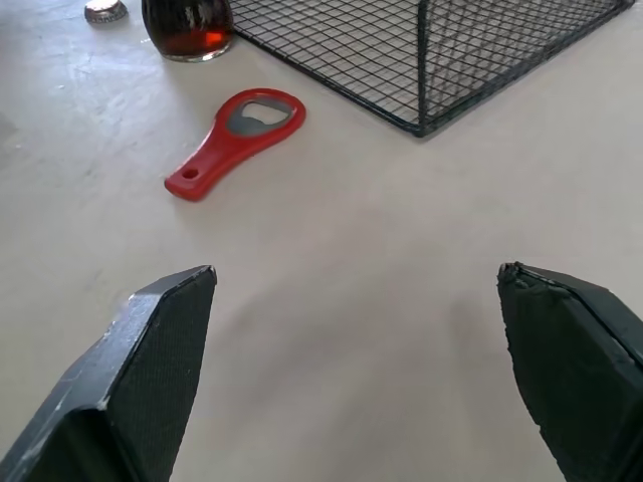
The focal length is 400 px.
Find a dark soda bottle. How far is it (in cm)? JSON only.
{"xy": [191, 30], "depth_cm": 23.9}
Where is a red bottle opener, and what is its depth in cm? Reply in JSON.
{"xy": [237, 136], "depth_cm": 19.6}
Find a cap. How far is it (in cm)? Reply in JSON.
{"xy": [98, 14], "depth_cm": 29.9}
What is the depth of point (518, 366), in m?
0.087
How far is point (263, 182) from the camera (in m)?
0.184
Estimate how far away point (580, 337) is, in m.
0.068
